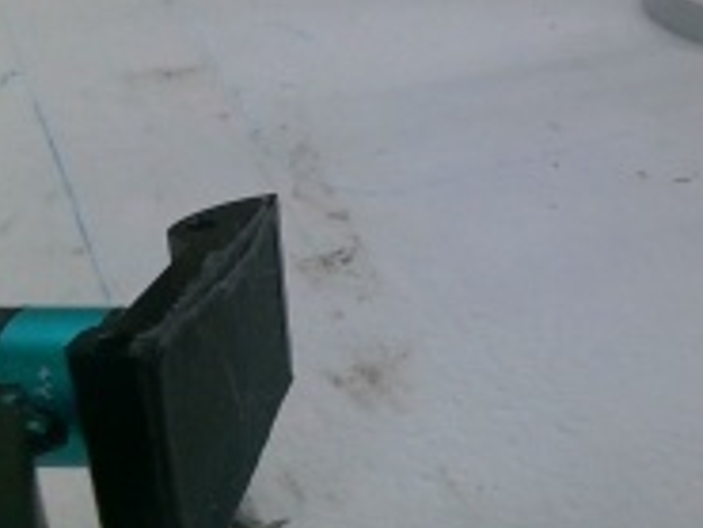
(1) How far does the camera sit from pixel (85, 419)?
[1] 4.3 centimeters [2] 2.4 centimeters [3] 14.0 centimeters [4] 7.8 centimeters
Solution: 4
(2) From the camera, how far is pixel (701, 51)?
[1] 30.7 centimeters [2] 20.8 centimeters
Solution: 1
(3) Estimate the distance between the camera and pixel (587, 400).
[1] 18.3 centimeters [2] 27.2 centimeters
Solution: 1
(4) What's the distance from my viewpoint to pixel (537, 446)?
[1] 25.1 centimeters [2] 17.4 centimeters
Solution: 2
(5) What is the distance between the camera and pixel (347, 115)?
[1] 16.8 centimeters [2] 26.3 centimeters
Solution: 2
(6) From this vantage point, how far off is pixel (370, 450)?
[1] 17.4 centimeters [2] 34.6 centimeters
Solution: 1
